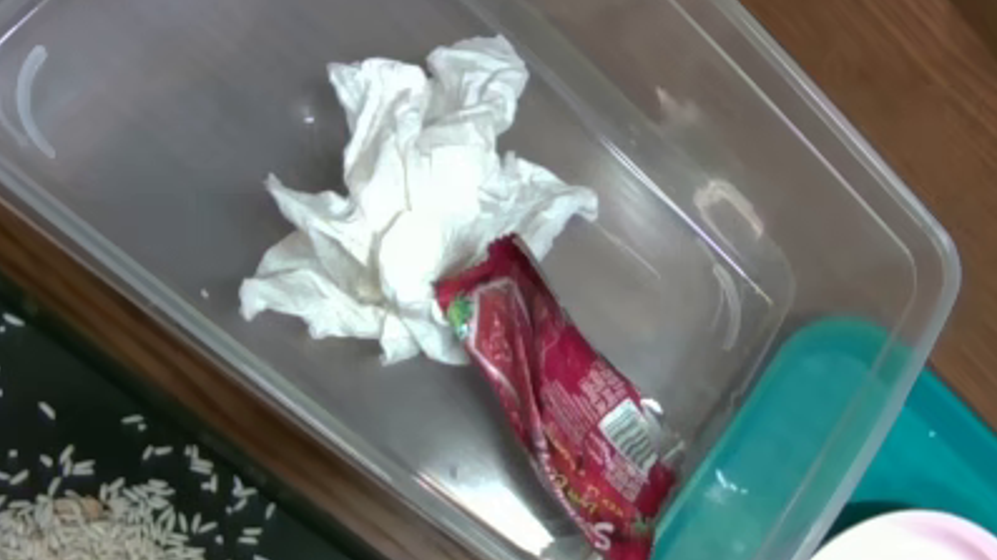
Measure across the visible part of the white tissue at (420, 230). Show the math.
Real size ≈ 12.3 cm
Edge pixels: (382, 353), (482, 39)
Apparent size = √((482 − 382)² + (353 − 39)²) = 330 px
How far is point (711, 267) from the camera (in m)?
0.37
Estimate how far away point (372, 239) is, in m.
0.27
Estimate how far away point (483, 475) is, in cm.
32.6
